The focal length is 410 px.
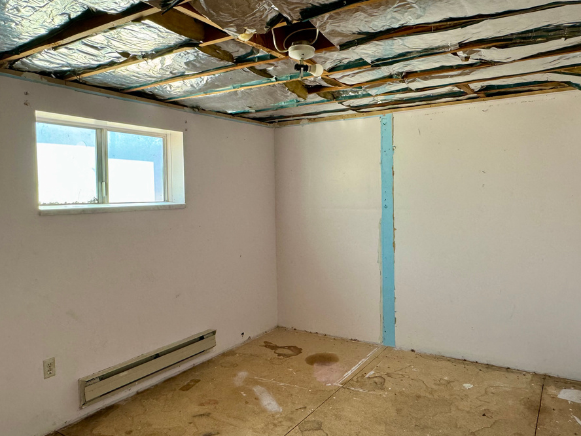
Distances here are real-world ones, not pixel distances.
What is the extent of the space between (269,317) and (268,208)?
1197 millimetres

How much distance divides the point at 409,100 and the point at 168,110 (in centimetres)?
199

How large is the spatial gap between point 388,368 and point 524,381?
1009 mm

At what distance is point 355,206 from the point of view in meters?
4.11

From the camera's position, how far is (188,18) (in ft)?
6.43

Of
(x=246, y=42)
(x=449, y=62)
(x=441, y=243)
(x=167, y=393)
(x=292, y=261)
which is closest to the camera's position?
(x=246, y=42)

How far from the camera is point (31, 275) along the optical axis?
2.50m

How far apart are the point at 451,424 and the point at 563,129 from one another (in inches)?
90.0

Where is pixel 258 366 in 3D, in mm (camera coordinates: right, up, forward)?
(-283, -1292, 3582)

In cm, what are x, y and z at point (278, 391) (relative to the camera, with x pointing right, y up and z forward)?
(-9, -131, 312)

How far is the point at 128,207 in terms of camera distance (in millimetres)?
3036

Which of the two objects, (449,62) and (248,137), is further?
(248,137)

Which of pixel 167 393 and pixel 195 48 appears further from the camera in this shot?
pixel 167 393

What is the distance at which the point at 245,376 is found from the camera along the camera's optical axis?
3.40 m

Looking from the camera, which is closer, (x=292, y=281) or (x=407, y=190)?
(x=407, y=190)

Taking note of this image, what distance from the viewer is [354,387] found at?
10.4 feet

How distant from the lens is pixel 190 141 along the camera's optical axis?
3530 mm

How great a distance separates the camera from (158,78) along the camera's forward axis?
8.72ft

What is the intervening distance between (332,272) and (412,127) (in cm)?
162

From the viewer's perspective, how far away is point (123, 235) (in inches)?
119

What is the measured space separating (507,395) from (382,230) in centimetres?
165

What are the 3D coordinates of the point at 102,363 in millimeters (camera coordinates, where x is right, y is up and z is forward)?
(-1333, -1031, 2893)

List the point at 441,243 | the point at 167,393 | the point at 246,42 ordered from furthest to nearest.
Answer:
the point at 441,243, the point at 167,393, the point at 246,42
